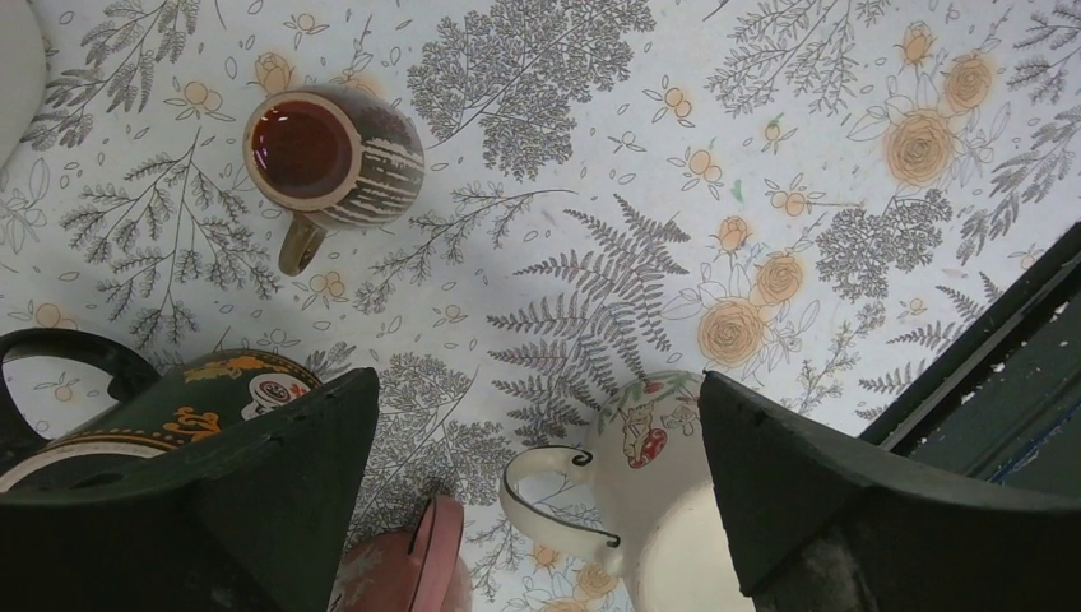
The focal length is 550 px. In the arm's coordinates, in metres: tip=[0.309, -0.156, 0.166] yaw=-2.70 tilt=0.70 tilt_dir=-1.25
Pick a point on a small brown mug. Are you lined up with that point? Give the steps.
Small brown mug: pixel (334, 156)
Going straight down, the gripper lands at: (511, 296)
Error right in the image ≈ -0.066 m
Error up in the image ≈ 0.066 m
Image right, in the arm's axes = (cos(yaw), sin(yaw)) = (cos(-2.70), sin(-2.70)) = (-0.904, -0.427)
Image up, in the arm's axes = (-sin(yaw), cos(yaw)) = (0.427, -0.904)
Move = error right × image right + error up × image up = -0.066 × (-0.904, -0.427) + 0.066 × (0.427, -0.904) = (0.088, -0.031) m
Target = tip + move = (0.309, -0.156) + (0.088, -0.031) = (0.397, -0.187) m
Length of the move = √(0.088² + (-0.031)²) = 0.093 m
Lined up (within 0.02 m)? 0.093 ≥ 0.02, so no
